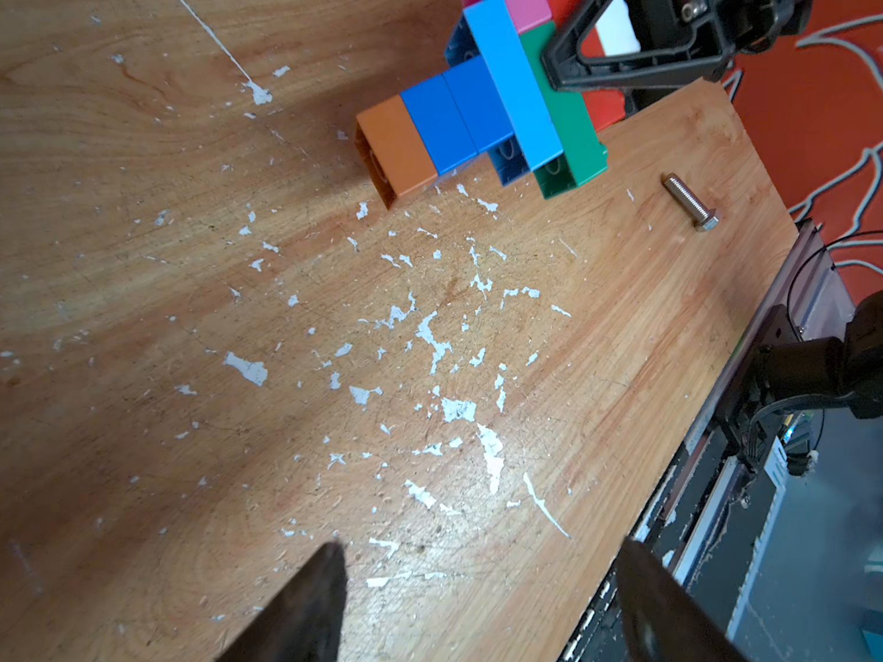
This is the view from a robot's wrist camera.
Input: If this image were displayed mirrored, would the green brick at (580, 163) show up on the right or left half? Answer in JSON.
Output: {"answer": "left"}
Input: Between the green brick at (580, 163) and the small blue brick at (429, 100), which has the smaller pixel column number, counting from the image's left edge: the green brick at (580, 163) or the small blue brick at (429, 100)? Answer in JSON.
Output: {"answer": "the small blue brick"}
